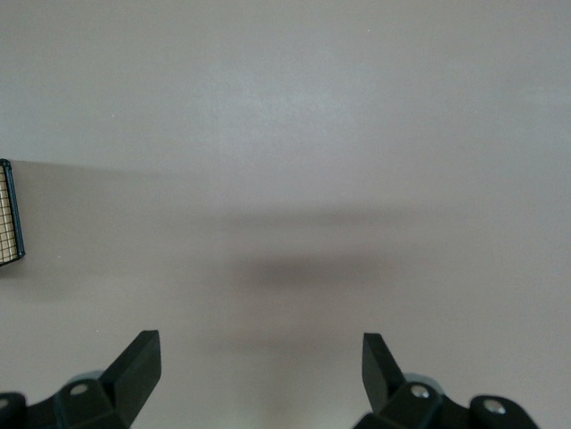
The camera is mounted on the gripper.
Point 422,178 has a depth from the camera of 528 mm.
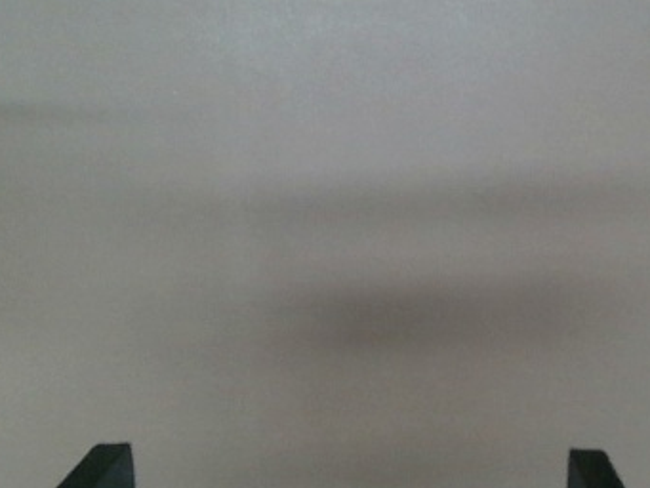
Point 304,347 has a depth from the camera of 568 mm.
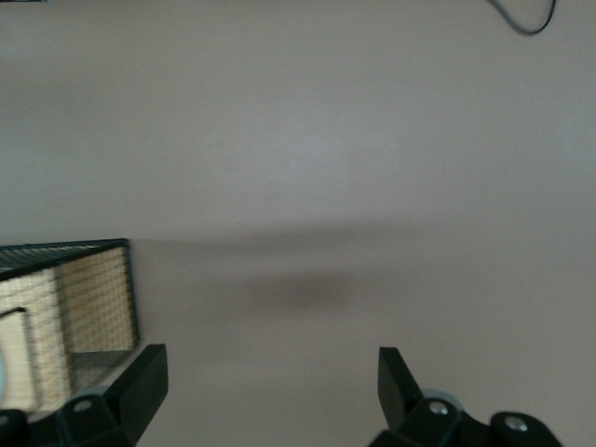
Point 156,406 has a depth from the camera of 141 mm.
